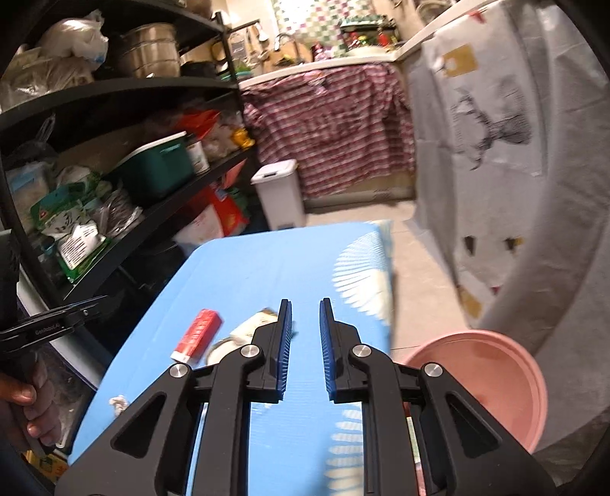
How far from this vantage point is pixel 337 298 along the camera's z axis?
354mm

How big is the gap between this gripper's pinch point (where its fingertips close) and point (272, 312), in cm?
20.6

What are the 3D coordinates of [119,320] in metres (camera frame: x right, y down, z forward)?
(-0.501, 0.190, 0.462)

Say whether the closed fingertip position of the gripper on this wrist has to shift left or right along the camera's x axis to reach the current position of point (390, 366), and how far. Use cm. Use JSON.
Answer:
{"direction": "right", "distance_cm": 2.8}

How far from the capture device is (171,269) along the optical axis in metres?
0.657

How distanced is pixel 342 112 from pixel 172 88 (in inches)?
30.76

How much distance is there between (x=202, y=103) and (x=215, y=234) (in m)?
0.708

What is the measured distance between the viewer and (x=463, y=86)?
30.8 cm

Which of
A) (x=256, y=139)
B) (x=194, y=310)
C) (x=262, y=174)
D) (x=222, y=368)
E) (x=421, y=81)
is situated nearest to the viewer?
(x=222, y=368)

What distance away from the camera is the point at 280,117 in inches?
41.13

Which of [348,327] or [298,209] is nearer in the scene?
[348,327]

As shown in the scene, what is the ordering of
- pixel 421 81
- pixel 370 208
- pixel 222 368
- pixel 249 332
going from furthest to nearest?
pixel 370 208, pixel 421 81, pixel 249 332, pixel 222 368

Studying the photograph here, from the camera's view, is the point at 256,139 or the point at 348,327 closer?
the point at 348,327

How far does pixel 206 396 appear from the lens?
6.5 cm

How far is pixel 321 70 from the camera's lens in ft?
2.922

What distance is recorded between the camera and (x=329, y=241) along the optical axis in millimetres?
494

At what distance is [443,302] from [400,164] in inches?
30.46

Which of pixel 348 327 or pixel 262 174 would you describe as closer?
pixel 348 327

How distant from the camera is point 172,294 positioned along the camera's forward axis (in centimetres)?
44.7

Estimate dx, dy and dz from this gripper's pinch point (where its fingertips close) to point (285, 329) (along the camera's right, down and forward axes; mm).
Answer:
(-9, -3, -33)

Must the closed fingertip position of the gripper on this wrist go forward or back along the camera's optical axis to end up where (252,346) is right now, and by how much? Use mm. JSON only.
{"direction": "back", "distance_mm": 49}

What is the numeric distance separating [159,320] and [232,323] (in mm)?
176

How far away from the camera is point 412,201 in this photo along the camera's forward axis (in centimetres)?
123.8

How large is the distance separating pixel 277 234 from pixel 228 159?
1.910 feet

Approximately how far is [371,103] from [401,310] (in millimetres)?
933

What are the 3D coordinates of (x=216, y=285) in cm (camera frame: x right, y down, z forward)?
(-17.8, 7.1, 44.7)

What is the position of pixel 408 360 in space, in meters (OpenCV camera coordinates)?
(0.139, 0.148, 0.268)
